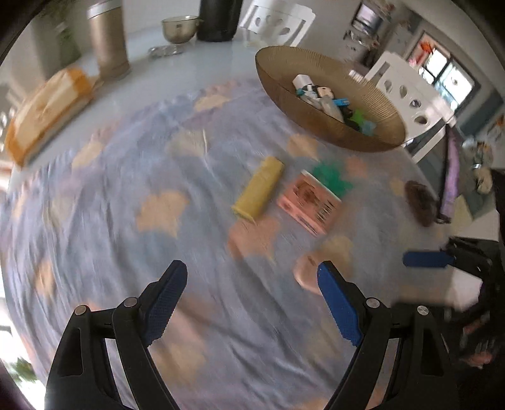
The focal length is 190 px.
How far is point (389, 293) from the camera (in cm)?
17.8
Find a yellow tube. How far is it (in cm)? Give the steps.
Pixel: (258, 190)
Opposite edges: (249, 181), (271, 196)
Apparent span = √((271 − 249)² + (196 − 181)²) = 27 px
True span ≈ 2.7 cm
Distance from the camera = focal length × true span ÷ apparent span = 190 × 2.7 ÷ 27 = 19.0 cm
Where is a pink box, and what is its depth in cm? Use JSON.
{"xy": [308, 201], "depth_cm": 18.6}
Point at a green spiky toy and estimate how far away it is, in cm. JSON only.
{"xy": [331, 176], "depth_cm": 21.3}
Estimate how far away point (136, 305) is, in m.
0.065
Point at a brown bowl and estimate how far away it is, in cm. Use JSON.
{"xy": [274, 67], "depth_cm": 26.6}
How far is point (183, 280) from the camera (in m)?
0.106
